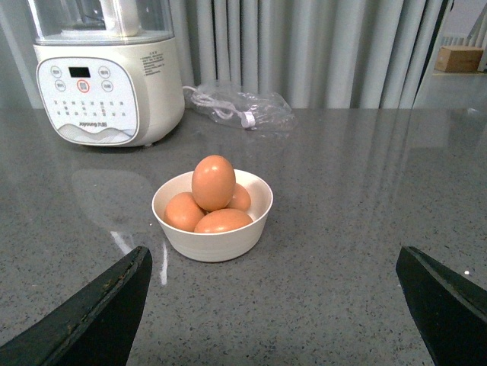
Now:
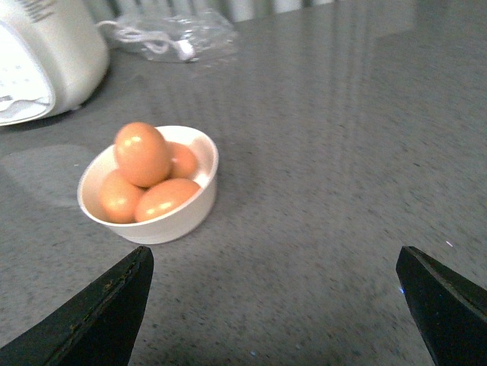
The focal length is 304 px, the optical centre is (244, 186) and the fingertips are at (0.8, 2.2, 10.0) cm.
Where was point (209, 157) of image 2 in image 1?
[264, 200]
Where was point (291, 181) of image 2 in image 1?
[329, 237]
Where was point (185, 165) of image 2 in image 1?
[241, 202]
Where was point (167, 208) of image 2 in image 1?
[222, 229]
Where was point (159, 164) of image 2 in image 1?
[225, 194]
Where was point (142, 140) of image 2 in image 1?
[218, 171]
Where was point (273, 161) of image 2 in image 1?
[314, 218]
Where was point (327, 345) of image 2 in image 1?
out of view
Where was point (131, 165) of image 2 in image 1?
[202, 188]
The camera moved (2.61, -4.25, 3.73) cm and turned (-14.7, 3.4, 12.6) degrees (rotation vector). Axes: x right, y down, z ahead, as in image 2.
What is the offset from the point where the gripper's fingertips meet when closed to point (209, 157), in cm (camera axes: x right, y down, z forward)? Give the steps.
Match in image 1: (264, 200)
Lens distortion: small
Without the rotation = (264, 200) rotated by (14.7, -3.4, -12.6) degrees = (240, 119)
Parallax in y = 119 - 157 = -38 px
Pixels from centre = 119 - 186 = -67 px
Depth = (focal length * move down - pixels from centre * move ahead) / parallax = (304 * (-4.25) - (-67) * 3.73) / (-38) = (-1292 - (-249.91)) / (-38) = -1042.09 / (-38) = 27.4 cm
Right of the camera = (x - centre x) * depth / focal length = (209 - 244) * 27.4 / 304 = -3.2 cm
Down from the camera = (y - centre y) * depth / focal length = (157 - 186) * 27.4 / 304 = -2.6 cm
From the fingertips = (right, down, depth) - fingertips = (-3.2, -2.6, 27.4) - (0.8, 2.2, 10.0) = (-4.0, -4.8, 17.4) cm
If I closed now, would that point be between the fingertips? no
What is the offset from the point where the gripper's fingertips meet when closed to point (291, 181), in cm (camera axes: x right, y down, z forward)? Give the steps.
Match in image 1: (329, 237)
Lens distortion: small
Without the rotation = (329, 237) rotated by (14.7, -3.4, -12.6) degrees = (310, 141)
Parallax in y = 141 - 181 = -40 px
Pixels from centre = 141 - 186 = -45 px
Depth = (focal length * move down - pixels from centre * move ahead) / parallax = (304 * (-4.25) - (-45) * 3.73) / (-40) = (-1292 - (-167.85)) / (-40) = -1124.15 / (-40) = 28.1 cm
Right of the camera = (x - centre x) * depth / focal length = (291 - 244) * 28.1 / 304 = 4.3 cm
Down from the camera = (y - centre y) * depth / focal length = (181 - 186) * 28.1 / 304 = -0.5 cm
From the fingertips = (right, down, depth) - fingertips = (4.3, -0.5, 28.1) - (0.8, 2.2, 10.0) = (3.5, -2.7, 18.1) cm
If I closed now, would that point be between the fingertips? no
